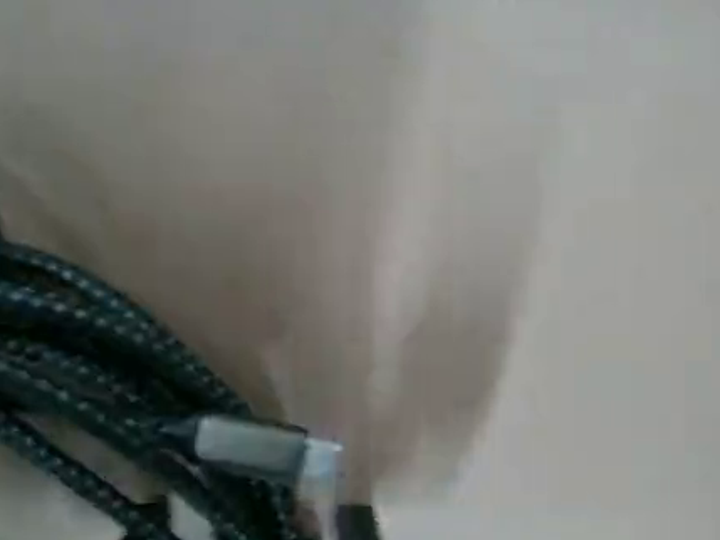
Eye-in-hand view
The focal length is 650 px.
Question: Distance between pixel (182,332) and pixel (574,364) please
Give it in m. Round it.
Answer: 0.09

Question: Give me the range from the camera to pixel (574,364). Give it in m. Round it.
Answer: 0.15

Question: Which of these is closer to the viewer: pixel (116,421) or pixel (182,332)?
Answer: pixel (116,421)

